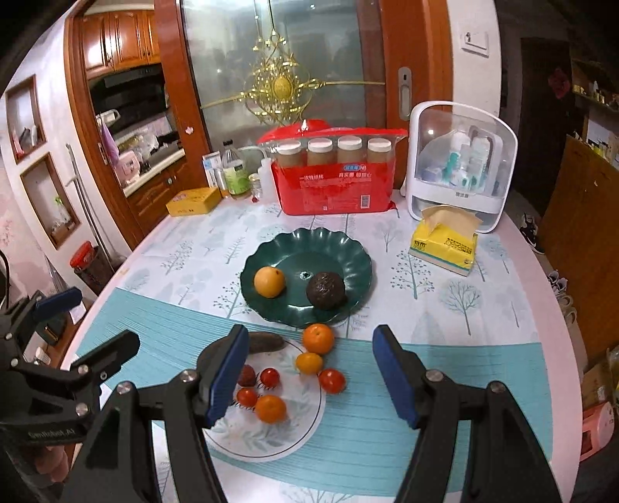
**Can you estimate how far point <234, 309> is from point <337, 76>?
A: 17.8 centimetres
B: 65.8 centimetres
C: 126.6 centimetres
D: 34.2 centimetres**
B

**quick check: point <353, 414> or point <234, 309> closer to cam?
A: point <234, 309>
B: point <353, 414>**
B

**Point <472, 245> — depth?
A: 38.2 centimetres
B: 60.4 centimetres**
A

